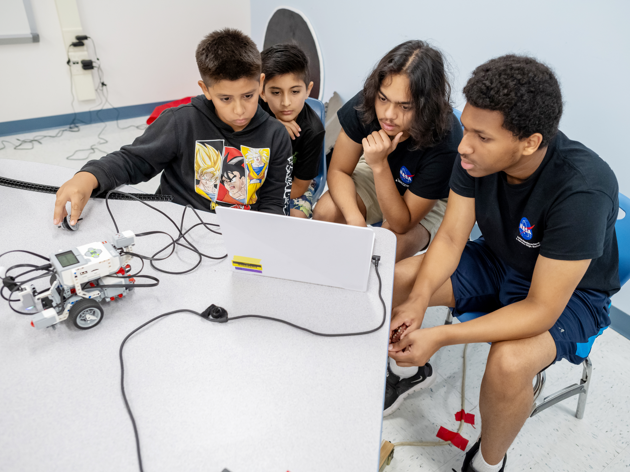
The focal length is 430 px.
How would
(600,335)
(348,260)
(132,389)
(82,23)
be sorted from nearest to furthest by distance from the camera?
(132,389) → (348,260) → (600,335) → (82,23)

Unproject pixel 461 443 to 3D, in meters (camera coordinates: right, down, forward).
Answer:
(0.46, 0.65, 1.34)

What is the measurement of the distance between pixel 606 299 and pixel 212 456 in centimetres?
111

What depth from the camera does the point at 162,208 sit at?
119cm

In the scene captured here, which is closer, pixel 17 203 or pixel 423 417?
pixel 17 203

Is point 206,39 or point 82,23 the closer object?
point 206,39

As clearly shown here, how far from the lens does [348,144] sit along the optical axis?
1.62 m

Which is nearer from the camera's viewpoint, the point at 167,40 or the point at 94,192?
the point at 94,192

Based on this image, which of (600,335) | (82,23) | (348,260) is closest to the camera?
(348,260)

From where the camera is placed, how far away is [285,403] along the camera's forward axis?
72 cm

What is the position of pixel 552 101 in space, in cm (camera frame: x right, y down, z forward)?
(53, -30, 96)

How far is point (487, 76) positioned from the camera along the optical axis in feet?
3.19

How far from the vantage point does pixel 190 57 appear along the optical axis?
365cm

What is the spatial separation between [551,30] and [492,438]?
1.58 meters

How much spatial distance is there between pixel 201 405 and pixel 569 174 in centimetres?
96

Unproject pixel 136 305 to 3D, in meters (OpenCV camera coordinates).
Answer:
(-0.36, 0.14, 0.89)

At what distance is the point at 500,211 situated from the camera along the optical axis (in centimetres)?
120

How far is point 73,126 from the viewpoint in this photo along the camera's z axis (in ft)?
11.1

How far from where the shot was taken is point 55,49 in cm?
309

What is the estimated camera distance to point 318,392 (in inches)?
29.1

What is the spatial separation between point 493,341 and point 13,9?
11.2 feet

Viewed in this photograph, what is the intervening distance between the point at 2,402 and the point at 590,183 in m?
1.24

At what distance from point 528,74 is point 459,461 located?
1.11 m
